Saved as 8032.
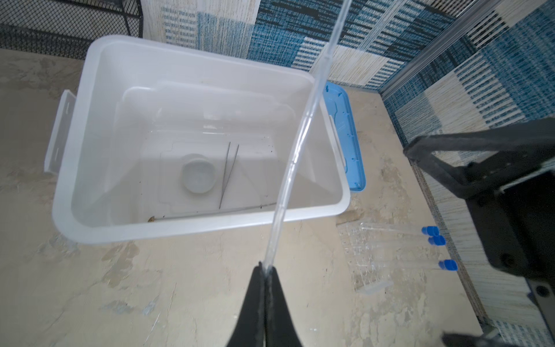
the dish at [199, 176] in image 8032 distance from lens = 37.5cm.
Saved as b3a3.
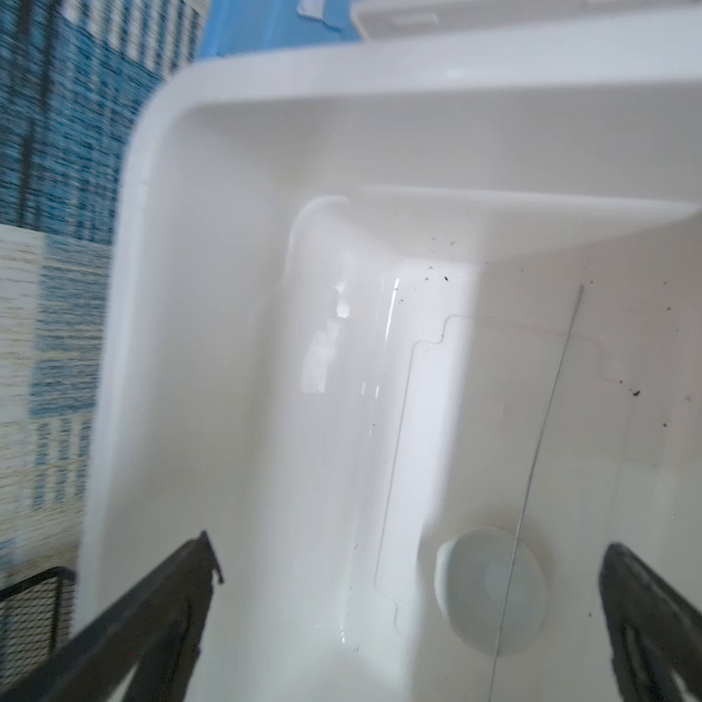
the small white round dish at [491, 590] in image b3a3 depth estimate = 24.0cm.
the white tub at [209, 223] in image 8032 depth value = 20.2cm.
